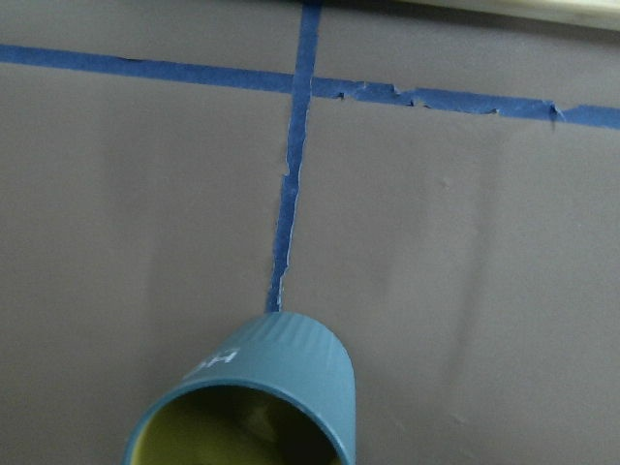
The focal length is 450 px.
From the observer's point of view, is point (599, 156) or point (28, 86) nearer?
point (599, 156)

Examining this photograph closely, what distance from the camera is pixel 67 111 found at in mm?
248

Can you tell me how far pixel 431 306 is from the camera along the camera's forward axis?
0.236 metres

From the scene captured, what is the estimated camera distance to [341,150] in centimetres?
23.4

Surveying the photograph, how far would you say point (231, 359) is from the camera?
0.579 feet

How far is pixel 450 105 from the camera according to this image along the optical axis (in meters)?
0.227

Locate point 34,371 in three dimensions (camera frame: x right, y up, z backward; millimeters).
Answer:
(-163, -83, -263)

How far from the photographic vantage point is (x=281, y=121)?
236 mm

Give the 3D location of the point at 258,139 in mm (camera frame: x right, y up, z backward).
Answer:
(-28, 48, -238)

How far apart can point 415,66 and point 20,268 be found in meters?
0.246

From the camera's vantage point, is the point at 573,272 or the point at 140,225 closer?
the point at 573,272

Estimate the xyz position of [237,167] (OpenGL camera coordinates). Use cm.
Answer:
(-3.9, 3.4, -24.0)

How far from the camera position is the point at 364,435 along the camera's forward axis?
0.245 metres

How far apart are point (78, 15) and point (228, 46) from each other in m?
0.085

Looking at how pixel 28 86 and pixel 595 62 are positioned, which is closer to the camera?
pixel 595 62

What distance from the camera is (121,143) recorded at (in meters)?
0.246

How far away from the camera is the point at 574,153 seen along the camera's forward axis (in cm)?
22.3

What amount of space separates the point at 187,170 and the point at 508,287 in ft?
0.592

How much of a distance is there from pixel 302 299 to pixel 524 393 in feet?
0.415

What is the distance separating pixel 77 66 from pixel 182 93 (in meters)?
0.061

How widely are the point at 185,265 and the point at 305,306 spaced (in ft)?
0.230
